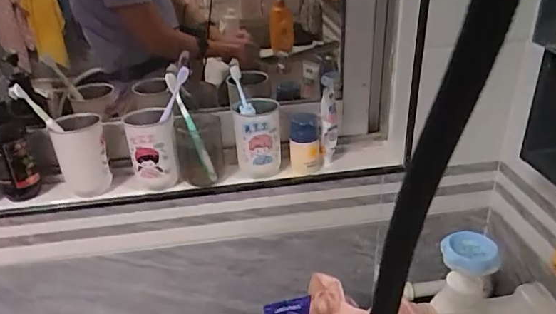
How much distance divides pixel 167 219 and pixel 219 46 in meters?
1.160

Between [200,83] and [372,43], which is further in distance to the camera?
[200,83]

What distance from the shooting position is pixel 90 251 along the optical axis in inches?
31.61

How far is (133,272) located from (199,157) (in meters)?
0.242

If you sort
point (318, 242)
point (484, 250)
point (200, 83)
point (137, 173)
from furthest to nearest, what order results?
point (200, 83), point (318, 242), point (137, 173), point (484, 250)

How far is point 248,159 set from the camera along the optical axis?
0.804 meters

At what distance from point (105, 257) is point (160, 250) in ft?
0.298

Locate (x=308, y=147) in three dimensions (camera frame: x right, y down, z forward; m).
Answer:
(0.053, -0.017, 0.829)

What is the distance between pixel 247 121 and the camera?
0.765 metres

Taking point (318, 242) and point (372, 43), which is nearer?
point (372, 43)

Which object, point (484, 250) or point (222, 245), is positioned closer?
point (484, 250)

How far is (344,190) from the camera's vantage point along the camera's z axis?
85.4 cm

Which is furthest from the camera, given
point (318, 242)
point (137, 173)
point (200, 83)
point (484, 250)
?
point (200, 83)

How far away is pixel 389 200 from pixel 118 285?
51.4 centimetres

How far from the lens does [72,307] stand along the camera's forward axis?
847mm

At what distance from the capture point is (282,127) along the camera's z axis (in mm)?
856

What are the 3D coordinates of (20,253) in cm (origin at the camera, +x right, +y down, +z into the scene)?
(-42.2, 15.8, 78.4)

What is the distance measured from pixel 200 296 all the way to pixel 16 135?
418 millimetres

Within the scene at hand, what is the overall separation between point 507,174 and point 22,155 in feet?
2.752

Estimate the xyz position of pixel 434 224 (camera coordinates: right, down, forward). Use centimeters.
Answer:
(31.9, 13.7, 96.9)

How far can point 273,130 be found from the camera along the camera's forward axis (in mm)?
787

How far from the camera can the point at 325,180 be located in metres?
0.838

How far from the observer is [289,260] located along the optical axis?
0.883m
